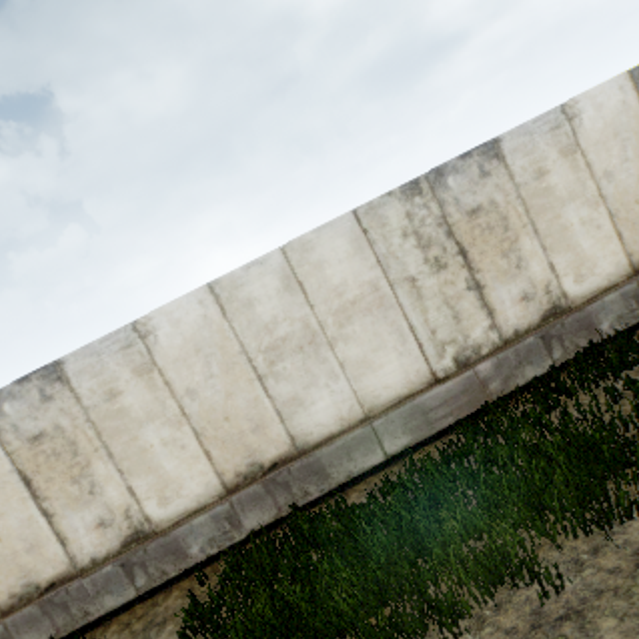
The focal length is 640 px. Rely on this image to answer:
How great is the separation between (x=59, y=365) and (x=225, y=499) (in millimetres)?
3112

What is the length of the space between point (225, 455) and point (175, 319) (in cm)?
216

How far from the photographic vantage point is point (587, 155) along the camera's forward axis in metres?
10.3

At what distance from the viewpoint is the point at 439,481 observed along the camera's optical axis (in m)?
7.95

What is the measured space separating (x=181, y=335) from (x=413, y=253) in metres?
3.71

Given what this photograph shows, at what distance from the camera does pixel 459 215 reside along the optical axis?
9.97m

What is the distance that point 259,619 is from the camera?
647 centimetres

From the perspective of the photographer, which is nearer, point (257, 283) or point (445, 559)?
point (445, 559)

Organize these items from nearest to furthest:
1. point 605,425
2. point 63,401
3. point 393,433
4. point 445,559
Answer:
point 445,559
point 605,425
point 63,401
point 393,433

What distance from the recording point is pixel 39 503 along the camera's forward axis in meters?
9.09

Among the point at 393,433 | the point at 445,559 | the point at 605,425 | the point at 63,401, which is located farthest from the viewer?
the point at 393,433

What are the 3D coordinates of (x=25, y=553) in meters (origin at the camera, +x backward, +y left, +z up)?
(-9.07, 4.29, -3.42)

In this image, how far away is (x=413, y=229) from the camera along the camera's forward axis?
986cm

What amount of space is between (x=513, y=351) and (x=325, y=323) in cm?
303

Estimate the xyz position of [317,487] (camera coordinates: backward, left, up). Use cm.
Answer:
(-967, 3, -259)

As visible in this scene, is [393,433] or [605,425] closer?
[605,425]

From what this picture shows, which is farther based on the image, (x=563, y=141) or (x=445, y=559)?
(x=563, y=141)

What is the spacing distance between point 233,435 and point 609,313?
6.27 meters

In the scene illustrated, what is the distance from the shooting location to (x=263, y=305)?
31.3 feet

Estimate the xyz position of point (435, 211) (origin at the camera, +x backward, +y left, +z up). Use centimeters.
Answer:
(-991, -176, 162)

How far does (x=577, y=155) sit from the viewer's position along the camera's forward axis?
33.6 feet

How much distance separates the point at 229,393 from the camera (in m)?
9.49

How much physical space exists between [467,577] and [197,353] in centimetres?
515
